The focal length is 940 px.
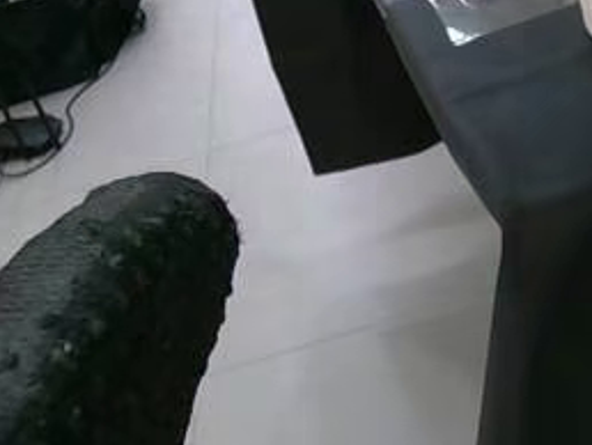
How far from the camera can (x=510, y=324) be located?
0.25 m

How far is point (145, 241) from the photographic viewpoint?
0.280 ft

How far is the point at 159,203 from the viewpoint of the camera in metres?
0.09

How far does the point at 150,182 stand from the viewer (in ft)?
0.33

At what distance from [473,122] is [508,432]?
0.291 feet

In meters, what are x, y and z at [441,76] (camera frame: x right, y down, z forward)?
(0.047, -0.047, 0.296)

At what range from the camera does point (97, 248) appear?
8.3cm

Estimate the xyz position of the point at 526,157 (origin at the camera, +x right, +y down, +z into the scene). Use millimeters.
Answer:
(63, -17, 249)

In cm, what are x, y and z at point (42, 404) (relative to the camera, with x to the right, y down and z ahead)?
(-1.7, 1.2, 6.9)

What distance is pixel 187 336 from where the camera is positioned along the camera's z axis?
0.09 metres

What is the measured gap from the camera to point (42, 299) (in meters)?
0.08

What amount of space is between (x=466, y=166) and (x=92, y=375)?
0.677 feet

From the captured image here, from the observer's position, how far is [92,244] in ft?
0.27

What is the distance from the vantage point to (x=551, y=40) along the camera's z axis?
0.936ft
